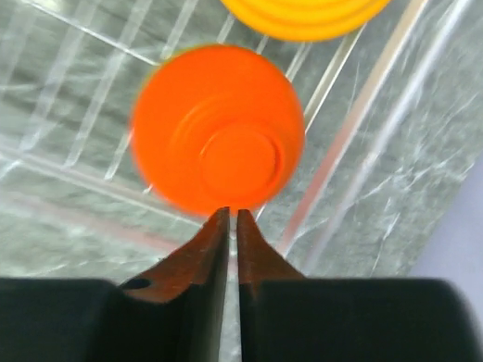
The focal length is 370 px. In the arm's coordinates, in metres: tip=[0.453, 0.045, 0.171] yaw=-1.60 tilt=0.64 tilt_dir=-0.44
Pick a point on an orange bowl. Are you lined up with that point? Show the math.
Orange bowl: at (218, 121)
Spot straight below the gripper: (210, 180)
Offset right in the picture ≈ 0.005 m
Offset up in the picture ≈ 0.031 m
Picture right, in the arm's axes = (cos(yaw), sin(yaw)) = (cos(-1.60), sin(-1.60)) = (-0.029, -1.000)
Picture up, in the arm's axes = (-sin(yaw), cos(yaw)) = (1.000, -0.029)
Move = offset right × picture right + offset up × picture up = 0.005 × (-0.029, -1.000) + 0.031 × (1.000, -0.029) = (0.031, -0.006) m
Target = tip + move = (0.453, 0.045) + (0.031, -0.006) = (0.484, 0.039) m
Distance to move = √(0.031² + (-0.006)²) = 0.032 m
Lined up (within 0.02 m)? 0.032 ≥ 0.02, so no
